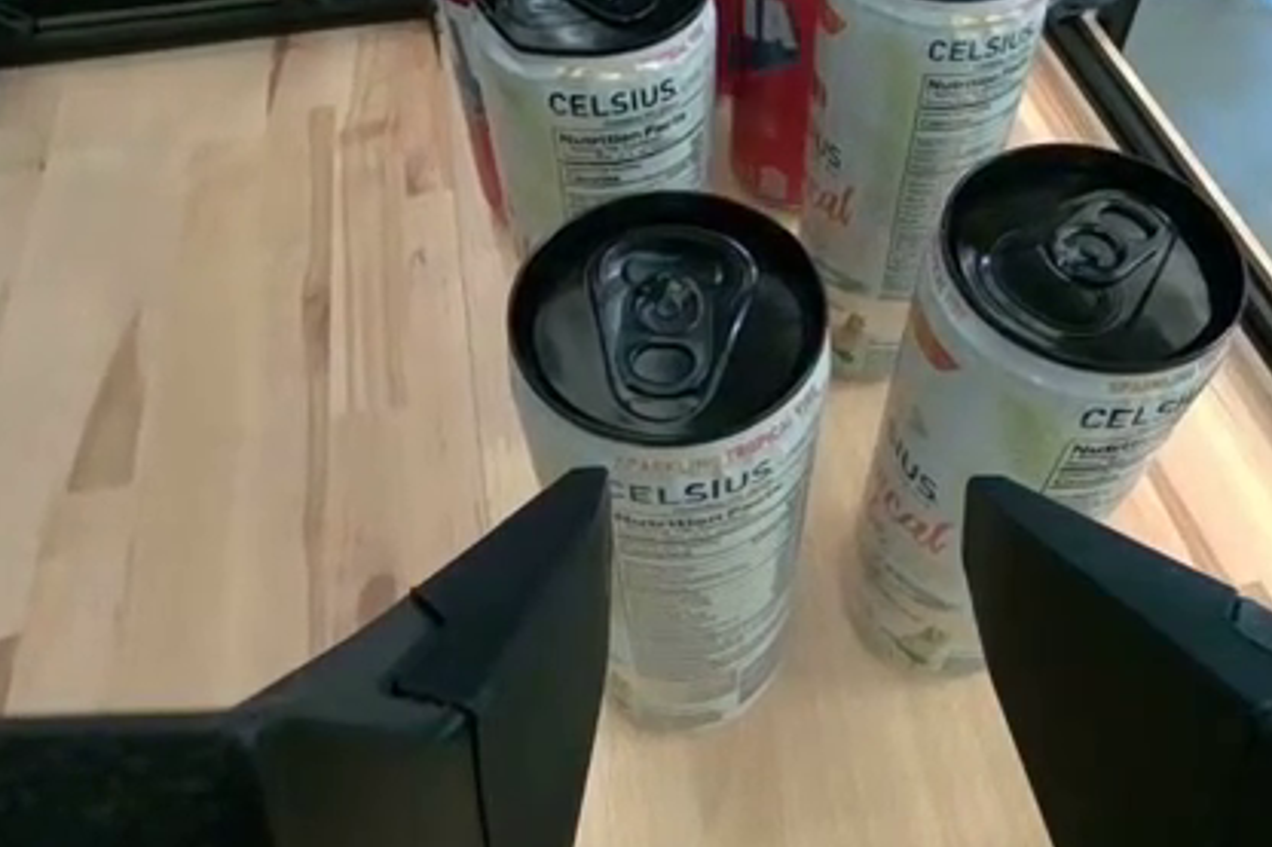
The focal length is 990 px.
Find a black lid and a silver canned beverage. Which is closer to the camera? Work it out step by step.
Black lid: at (665, 313), depth ≈ 16.9 cm
Silver canned beverage: at (591, 47), depth ≈ 21.5 cm
Depths: 16.9 < 21.5
Closer to the camera: black lid
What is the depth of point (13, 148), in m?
0.624
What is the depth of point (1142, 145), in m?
0.627
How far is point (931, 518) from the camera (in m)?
0.217
